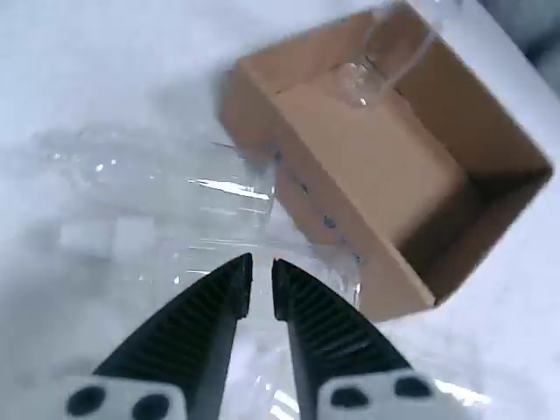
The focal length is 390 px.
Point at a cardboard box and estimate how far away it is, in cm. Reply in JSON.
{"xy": [490, 167], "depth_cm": 30.1}
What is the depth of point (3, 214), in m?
0.20
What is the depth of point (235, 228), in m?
0.24
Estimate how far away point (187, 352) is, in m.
0.09
